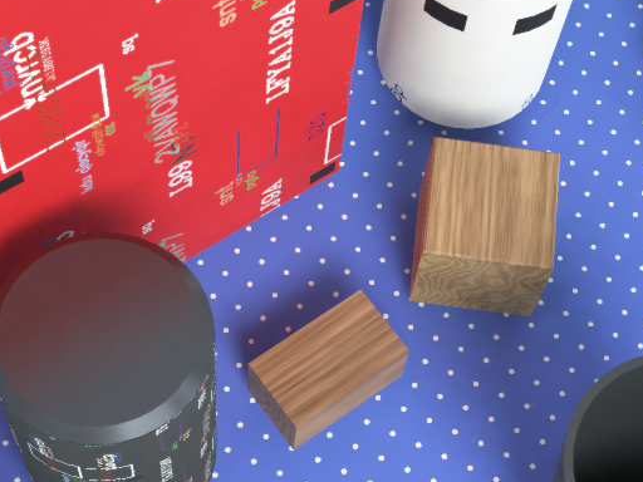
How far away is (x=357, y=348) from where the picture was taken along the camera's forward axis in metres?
0.561

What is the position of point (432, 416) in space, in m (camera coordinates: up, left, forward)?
(-0.065, -0.041, 0.581)

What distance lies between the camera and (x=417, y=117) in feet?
2.075

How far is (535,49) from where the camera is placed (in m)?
0.581

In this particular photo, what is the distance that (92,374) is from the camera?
0.452 m

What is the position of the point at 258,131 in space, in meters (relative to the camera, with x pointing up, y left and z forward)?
(0.038, 0.022, 0.543)

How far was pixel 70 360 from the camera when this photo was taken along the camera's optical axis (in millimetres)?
453

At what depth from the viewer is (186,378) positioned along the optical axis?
0.453 metres

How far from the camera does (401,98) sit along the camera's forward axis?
62.5 centimetres

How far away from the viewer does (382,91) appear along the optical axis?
0.637 meters

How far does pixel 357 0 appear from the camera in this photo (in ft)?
1.661
